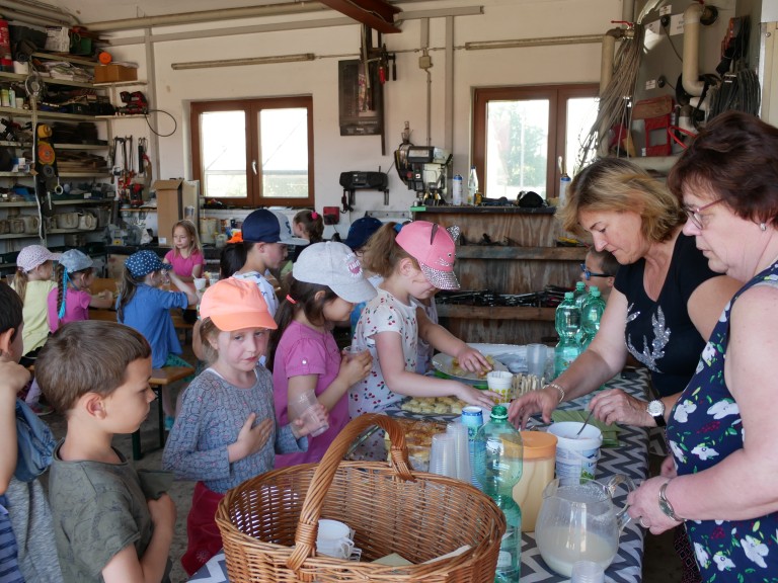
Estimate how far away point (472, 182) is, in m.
6.066
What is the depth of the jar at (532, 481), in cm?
149.7
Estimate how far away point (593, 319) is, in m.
3.148
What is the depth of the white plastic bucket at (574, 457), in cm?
162.8
